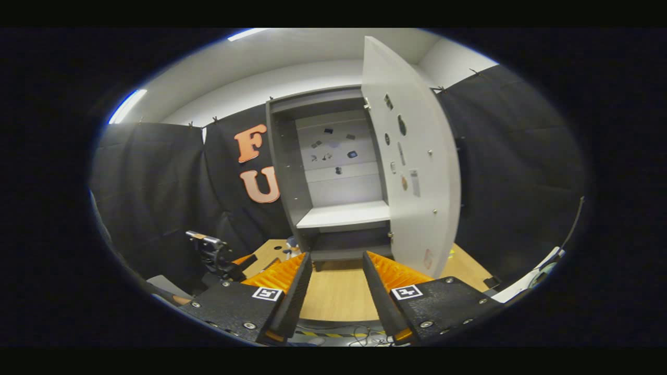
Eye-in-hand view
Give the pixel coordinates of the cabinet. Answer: (x=334, y=203)
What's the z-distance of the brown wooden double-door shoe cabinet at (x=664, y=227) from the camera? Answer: not in frame
